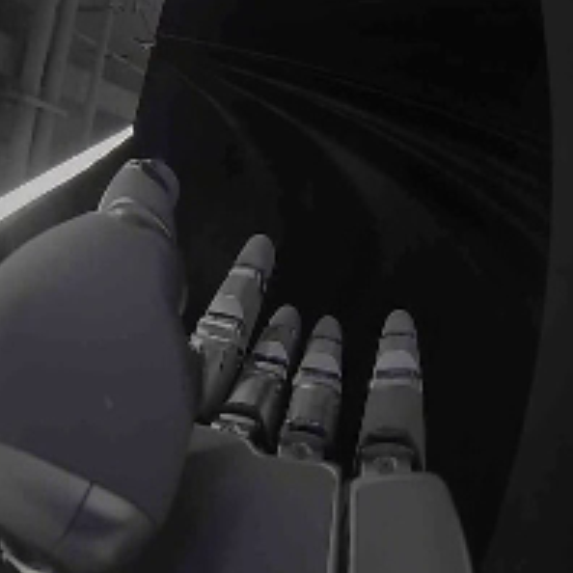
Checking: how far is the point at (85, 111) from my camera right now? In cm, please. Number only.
223.3

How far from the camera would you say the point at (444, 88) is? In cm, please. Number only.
99.4

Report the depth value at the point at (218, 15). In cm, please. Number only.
116.6

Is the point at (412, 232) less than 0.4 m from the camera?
No.

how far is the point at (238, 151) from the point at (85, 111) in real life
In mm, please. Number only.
1764

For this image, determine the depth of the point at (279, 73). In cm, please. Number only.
108.3

